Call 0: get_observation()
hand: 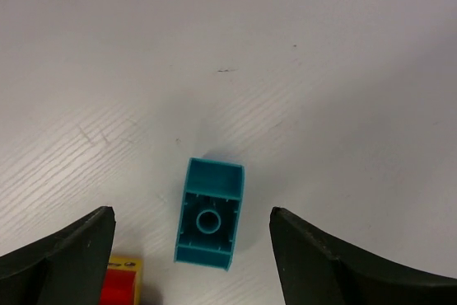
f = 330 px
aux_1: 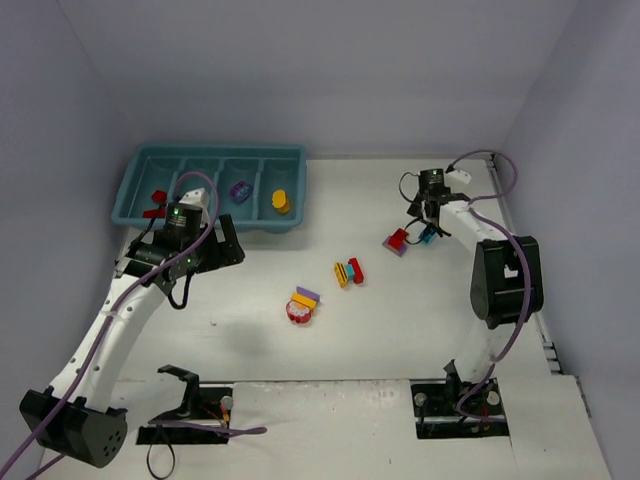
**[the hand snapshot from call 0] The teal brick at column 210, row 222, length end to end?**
5.8 cm

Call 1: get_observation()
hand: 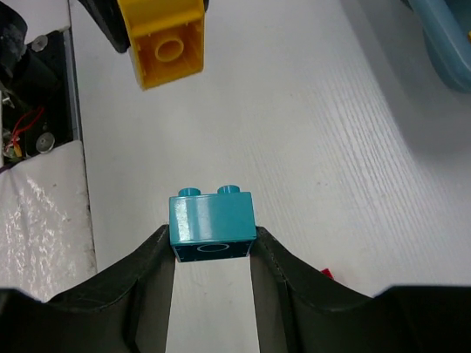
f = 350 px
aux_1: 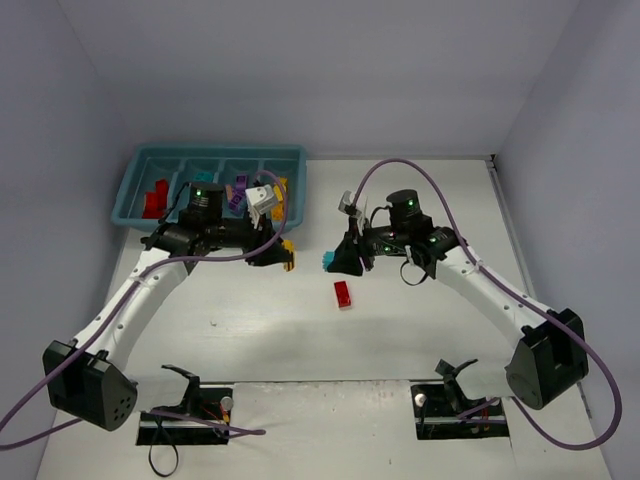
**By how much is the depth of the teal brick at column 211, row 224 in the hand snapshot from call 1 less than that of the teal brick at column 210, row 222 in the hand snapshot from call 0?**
4.8 cm

